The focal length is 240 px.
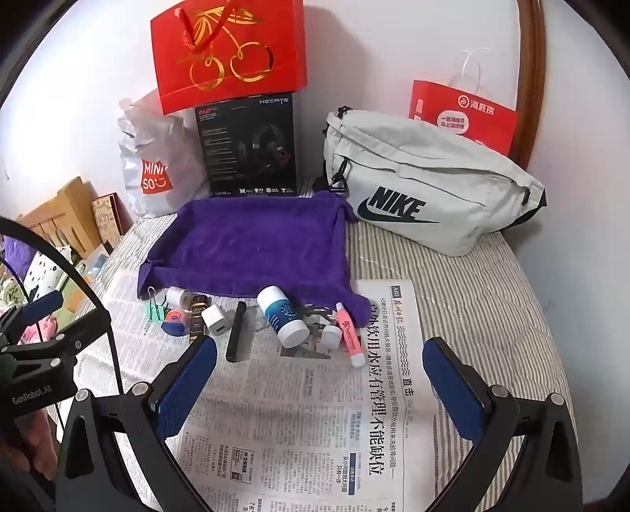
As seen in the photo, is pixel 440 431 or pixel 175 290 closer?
pixel 440 431

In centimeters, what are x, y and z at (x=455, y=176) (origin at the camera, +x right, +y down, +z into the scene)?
(21.2, -14.3, 31.8)

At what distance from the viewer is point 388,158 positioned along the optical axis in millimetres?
369

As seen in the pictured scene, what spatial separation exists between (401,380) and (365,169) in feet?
1.064

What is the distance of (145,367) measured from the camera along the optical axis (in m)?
0.244

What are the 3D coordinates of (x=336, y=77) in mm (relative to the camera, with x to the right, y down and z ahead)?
(36, -414, 407)

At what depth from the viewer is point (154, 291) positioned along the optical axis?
0.339 meters

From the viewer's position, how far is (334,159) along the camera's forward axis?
1.311ft

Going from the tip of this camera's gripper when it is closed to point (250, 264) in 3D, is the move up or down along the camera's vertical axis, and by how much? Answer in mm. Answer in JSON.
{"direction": "up", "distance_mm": 41}

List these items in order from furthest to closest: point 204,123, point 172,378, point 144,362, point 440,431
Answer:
point 204,123 > point 144,362 > point 440,431 > point 172,378

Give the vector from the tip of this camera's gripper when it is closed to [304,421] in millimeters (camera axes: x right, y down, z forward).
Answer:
(-17, 120, 82)

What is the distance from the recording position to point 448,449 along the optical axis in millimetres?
179

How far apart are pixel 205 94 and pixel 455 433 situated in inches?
26.13

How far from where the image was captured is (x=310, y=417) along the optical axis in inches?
8.36

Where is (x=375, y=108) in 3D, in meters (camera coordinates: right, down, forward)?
(0.125, -0.360, 0.453)

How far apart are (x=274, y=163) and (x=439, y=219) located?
1.120ft

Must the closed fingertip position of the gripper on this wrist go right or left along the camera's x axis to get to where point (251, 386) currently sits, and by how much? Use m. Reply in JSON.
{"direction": "left", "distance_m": 0.078}

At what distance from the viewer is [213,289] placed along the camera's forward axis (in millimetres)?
327

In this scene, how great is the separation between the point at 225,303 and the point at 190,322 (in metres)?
0.059

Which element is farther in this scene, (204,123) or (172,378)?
(204,123)

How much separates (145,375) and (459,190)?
0.523 m

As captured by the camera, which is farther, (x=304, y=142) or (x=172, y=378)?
(x=304, y=142)

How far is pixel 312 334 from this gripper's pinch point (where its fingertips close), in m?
0.172

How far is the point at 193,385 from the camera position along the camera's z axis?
0.077 m

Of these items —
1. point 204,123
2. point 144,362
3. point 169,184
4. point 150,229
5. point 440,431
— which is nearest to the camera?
point 440,431

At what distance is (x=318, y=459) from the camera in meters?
0.187

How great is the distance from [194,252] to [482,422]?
45.0cm
